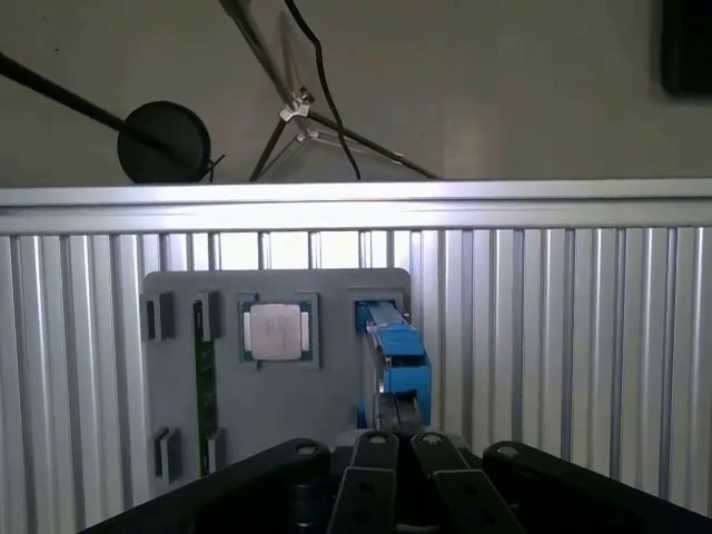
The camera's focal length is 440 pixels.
**Judge whether the green memory stick at (205,368) lies more than 9.8 in away from the camera.**
Yes

**Give me the range from the camera to the spot at (295,23). I need it in inches. Digits only.**
44.4

**Is the spot at (83,516) nearer to the point the photo was taken from than the spot at (146,62)?**
Yes

**Depth reading at the spot at (604,162) (inches)? Digits only.**
44.6

**What's the z-distance of the spot at (335,159) from the camera (inches)? Digits only.**
43.2

